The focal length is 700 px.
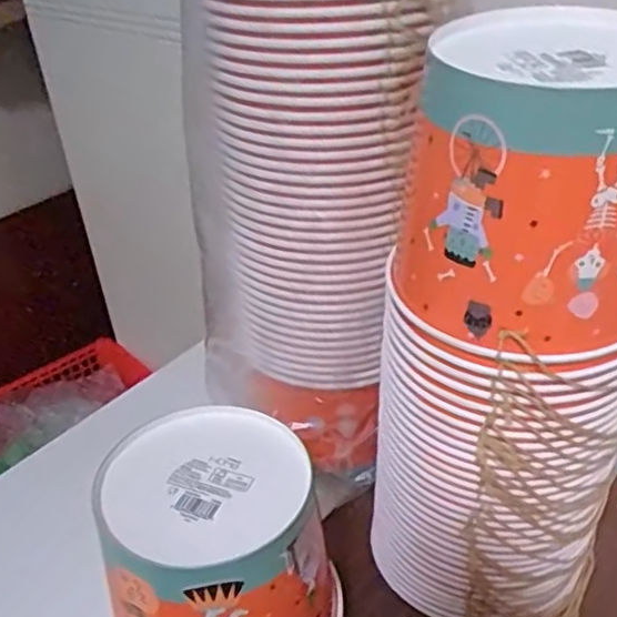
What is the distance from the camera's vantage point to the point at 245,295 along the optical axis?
0.538 metres

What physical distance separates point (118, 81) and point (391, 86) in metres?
0.856

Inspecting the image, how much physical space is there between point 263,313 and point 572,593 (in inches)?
12.46

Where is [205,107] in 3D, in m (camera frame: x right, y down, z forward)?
(-0.073, -0.141, 0.510)

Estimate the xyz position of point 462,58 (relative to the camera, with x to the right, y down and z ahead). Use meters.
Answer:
(0.078, -0.125, 0.369)

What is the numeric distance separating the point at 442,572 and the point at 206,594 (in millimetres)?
194

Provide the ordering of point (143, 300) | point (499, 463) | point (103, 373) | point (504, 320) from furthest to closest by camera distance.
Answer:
point (143, 300)
point (103, 373)
point (499, 463)
point (504, 320)

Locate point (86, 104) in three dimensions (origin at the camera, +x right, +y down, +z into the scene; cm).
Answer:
(-34.4, -31.2, 111.1)

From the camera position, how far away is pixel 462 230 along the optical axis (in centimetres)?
35.9

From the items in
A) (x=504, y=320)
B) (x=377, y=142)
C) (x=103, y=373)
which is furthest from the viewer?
(x=103, y=373)

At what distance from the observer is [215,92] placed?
0.496 meters

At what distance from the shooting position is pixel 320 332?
0.526m

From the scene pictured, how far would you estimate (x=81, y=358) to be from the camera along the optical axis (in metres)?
1.135

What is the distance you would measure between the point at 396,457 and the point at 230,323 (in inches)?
6.72

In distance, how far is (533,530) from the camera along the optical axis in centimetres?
44.4

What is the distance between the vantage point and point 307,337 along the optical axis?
1.731 ft

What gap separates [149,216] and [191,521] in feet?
3.163

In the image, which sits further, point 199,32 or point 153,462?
point 199,32

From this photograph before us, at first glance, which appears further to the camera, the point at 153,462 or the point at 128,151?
the point at 128,151

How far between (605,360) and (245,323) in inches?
10.50

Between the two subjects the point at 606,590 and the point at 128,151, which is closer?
the point at 606,590

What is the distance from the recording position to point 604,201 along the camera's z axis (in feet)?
1.084

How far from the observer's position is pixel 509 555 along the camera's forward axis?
45.6cm
